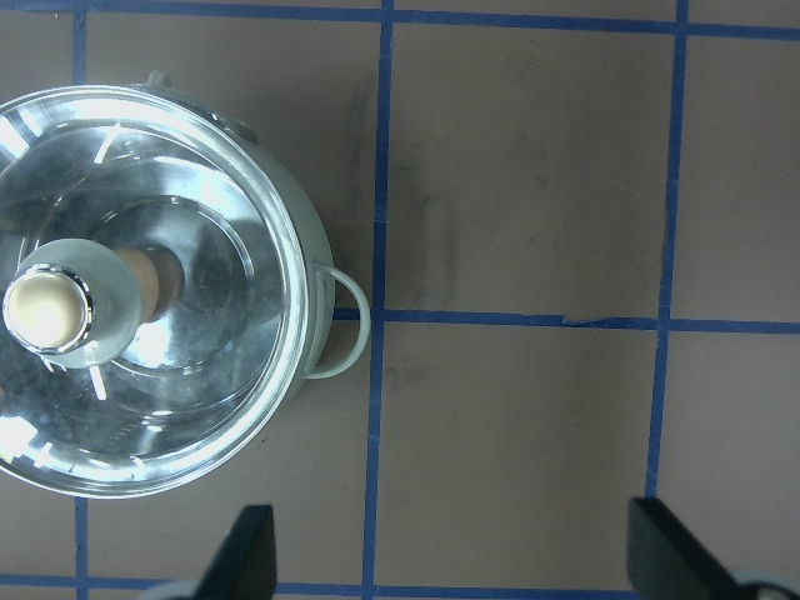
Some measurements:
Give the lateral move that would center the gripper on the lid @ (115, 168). left by 20.6 cm
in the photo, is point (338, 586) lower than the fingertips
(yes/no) yes
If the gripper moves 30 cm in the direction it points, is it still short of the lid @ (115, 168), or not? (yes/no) no
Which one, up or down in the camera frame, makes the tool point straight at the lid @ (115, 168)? up
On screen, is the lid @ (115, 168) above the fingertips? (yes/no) yes
